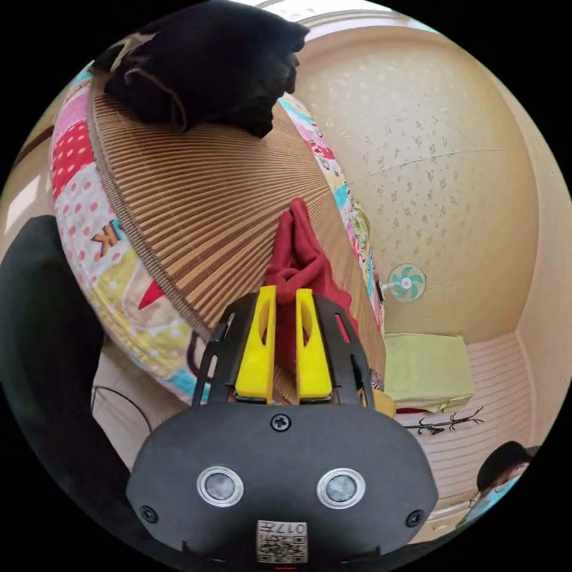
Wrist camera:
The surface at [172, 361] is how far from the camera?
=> About 13.6 cm.
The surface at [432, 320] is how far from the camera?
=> About 174.9 cm.
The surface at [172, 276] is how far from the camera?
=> About 13.9 cm.
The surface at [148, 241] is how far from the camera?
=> About 12.1 cm.
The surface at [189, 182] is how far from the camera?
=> About 16.2 cm.
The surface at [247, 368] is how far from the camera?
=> About 6.9 cm.
